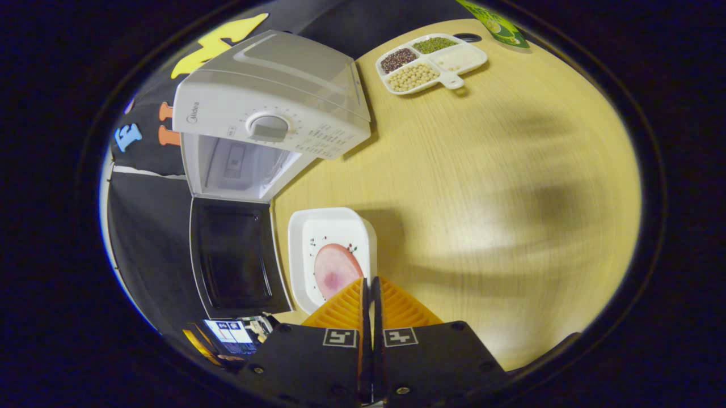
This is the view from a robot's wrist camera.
Which of these is closer to the viewer: point (319, 107) or the pink slice located at (334, 271)?

Point (319, 107) is in front.

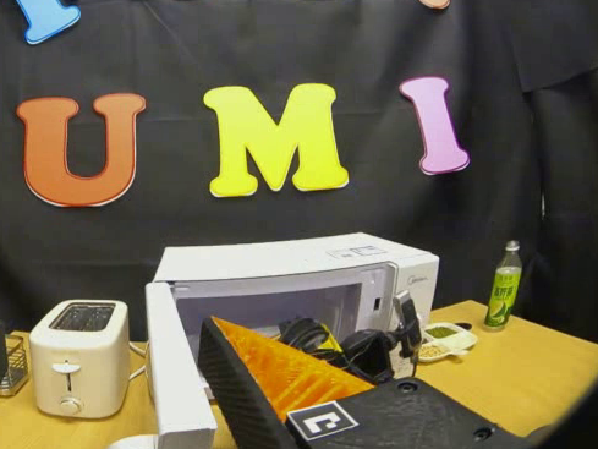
Which of these is closer to the viewer: point (181, 295) or point (357, 164)?

Point (181, 295) is in front.

